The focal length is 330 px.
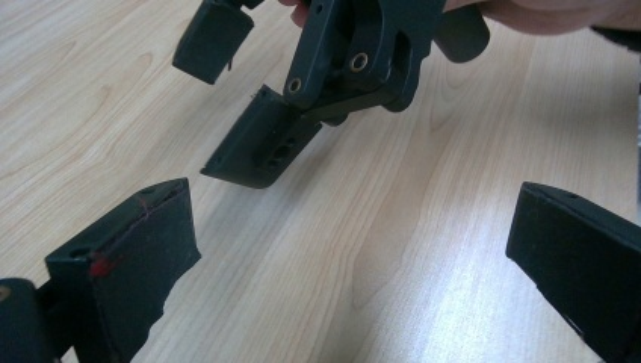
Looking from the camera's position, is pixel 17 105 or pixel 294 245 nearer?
pixel 294 245

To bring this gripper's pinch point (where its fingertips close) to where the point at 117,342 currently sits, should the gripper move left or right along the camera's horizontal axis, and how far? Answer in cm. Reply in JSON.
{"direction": "left", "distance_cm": 4.7}

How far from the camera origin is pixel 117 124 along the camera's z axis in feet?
0.726

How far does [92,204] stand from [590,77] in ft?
1.185

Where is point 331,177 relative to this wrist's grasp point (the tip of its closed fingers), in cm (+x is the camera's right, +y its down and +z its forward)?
(-0.3, -1.0, 8.9)

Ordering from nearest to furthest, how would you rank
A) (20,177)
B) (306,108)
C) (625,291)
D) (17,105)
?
1. (625,291)
2. (306,108)
3. (20,177)
4. (17,105)

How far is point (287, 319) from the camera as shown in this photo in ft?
0.527

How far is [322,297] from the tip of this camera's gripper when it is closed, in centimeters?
7.4

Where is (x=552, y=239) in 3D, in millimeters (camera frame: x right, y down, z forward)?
(55, 14, 77)

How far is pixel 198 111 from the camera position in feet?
0.750

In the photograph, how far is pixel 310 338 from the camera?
6.17 inches

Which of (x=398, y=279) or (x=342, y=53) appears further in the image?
(x=398, y=279)

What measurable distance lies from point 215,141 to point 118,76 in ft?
0.338

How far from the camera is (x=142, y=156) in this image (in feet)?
0.685

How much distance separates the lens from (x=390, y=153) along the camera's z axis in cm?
21.3

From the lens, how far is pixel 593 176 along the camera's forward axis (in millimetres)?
206

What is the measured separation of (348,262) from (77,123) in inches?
8.02

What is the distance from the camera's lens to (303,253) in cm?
17.8

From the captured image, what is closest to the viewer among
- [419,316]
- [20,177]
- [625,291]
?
[625,291]

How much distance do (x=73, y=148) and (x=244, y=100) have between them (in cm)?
11.4

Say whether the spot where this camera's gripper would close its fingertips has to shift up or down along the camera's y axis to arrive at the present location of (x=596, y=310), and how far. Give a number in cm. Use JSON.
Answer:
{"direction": "down", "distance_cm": 1.9}

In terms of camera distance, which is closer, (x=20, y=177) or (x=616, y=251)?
(x=616, y=251)

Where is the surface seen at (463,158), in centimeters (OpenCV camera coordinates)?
(9.2, -1.5, 21.2)

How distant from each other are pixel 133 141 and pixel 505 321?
24.1 centimetres

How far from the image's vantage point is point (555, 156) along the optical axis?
214 mm

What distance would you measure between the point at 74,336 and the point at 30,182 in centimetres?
19.5

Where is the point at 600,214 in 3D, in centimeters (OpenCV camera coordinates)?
(6.0, 0.7, 7.0)
